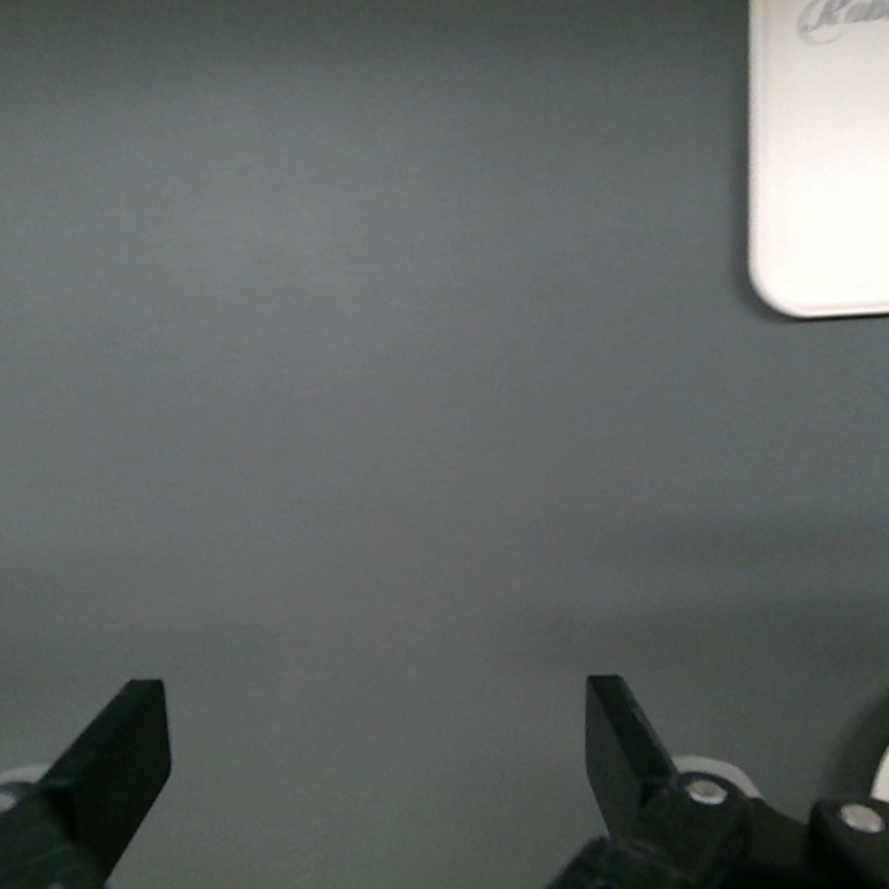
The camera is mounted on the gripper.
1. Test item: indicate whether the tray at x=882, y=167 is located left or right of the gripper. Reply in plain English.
My answer: right.
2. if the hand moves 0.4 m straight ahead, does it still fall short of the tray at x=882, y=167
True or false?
False
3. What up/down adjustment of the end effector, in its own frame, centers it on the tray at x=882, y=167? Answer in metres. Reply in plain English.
Nudge it 0.208 m up.
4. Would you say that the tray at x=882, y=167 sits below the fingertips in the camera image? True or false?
False.
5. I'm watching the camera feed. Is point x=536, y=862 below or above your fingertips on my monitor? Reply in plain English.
In the 2D image, point x=536, y=862 is below the fingertips.
